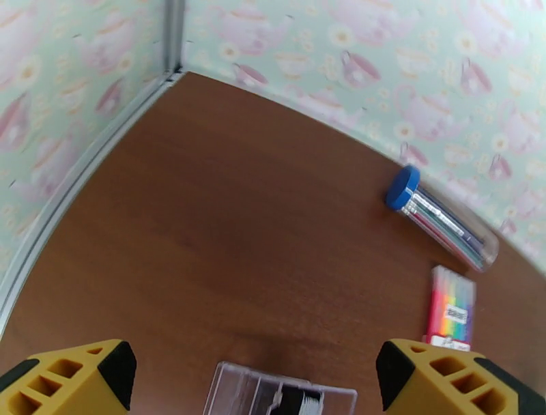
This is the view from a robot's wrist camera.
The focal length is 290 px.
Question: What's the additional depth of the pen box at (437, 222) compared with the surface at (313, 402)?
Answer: 14.8 centimeters.

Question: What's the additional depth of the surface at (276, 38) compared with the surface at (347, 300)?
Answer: 6.1 centimeters.

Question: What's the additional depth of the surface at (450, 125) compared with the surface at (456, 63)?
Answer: 8.2 centimeters.

